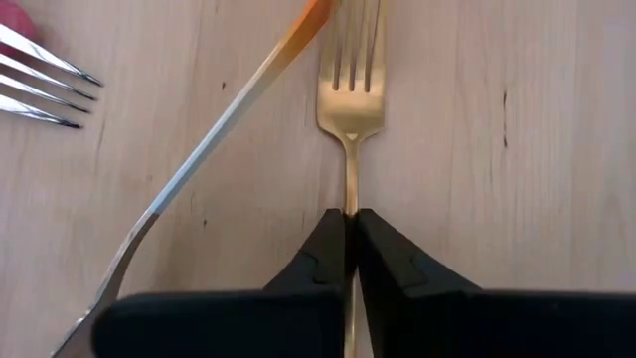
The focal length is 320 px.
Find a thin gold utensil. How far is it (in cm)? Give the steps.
Pixel: (350, 108)
Opposite edges: (317, 108), (382, 109)
Size in the image = sqrt((382 - 317)^2 + (109 - 108)^2) = 65 px
Physical size: about 2.1 cm
Distance from the camera = focal length * physical size / size in the image = 320 * 2.1 / 65 = 10.3 cm
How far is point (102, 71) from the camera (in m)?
0.101
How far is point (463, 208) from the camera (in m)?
0.107
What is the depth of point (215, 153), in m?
0.102
